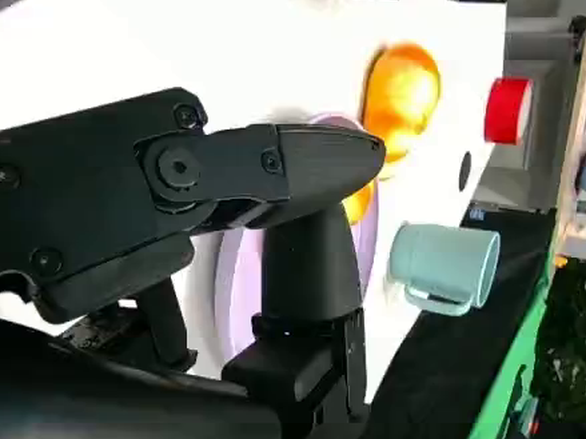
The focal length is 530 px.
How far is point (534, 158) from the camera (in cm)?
200.3
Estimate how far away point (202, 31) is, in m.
0.24
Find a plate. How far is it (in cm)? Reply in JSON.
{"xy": [238, 262], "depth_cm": 27.3}
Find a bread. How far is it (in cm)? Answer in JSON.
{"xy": [401, 96], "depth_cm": 39.5}
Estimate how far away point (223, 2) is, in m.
0.24
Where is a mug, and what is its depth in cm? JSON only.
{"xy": [443, 267], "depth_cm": 51.9}
